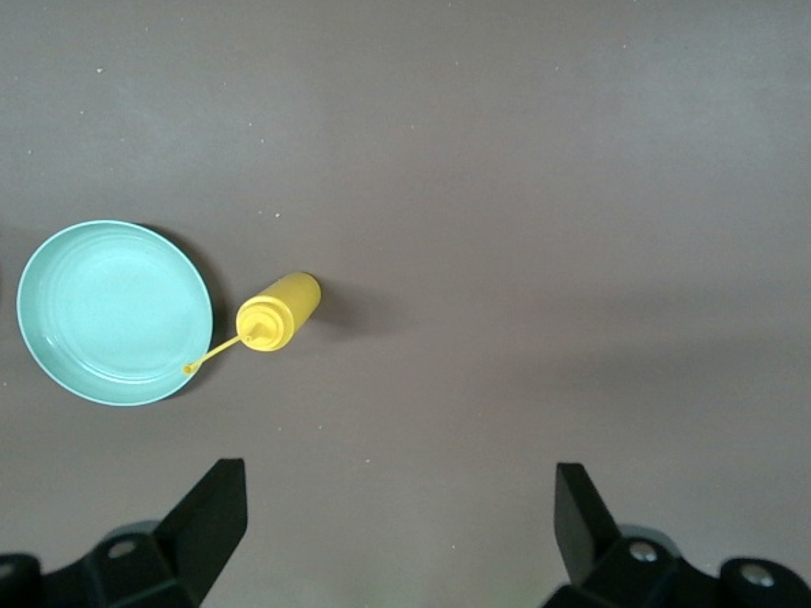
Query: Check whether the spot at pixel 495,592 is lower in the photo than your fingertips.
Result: Yes.
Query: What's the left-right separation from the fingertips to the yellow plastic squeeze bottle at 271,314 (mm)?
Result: Left 122 mm.
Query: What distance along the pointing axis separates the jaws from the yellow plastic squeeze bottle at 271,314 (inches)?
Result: 10.3 in.
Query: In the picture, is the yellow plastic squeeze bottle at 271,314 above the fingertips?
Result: Yes.
